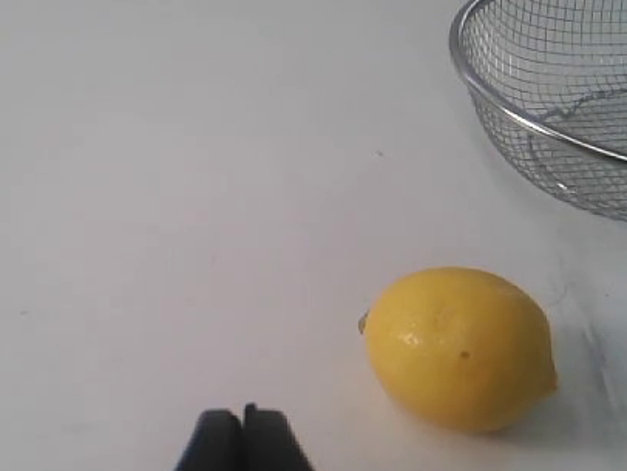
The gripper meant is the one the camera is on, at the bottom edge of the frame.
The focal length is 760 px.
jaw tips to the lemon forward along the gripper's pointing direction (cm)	11.1
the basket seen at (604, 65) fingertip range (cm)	41.2
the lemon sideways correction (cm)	6.9 to the right
